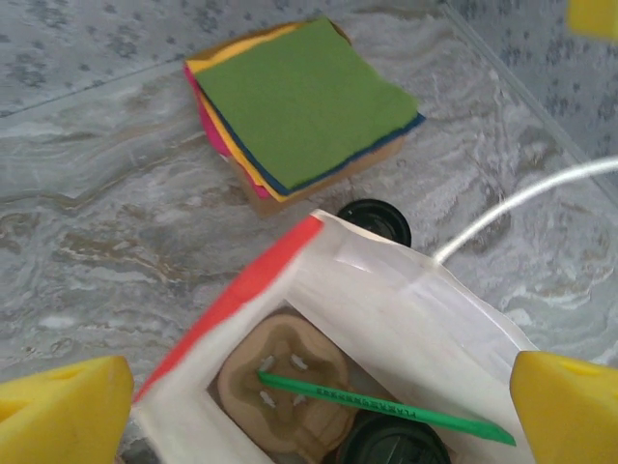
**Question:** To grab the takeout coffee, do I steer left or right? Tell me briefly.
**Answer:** I'd say right.

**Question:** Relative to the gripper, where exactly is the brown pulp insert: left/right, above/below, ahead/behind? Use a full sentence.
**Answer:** The fingertips need to go 1.2 in left, 9.8 in down and 7.2 in forward.

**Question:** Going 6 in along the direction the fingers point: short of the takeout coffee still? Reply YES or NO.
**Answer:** NO.

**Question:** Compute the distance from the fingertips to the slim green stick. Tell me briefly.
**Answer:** The gap is 9.0 in.

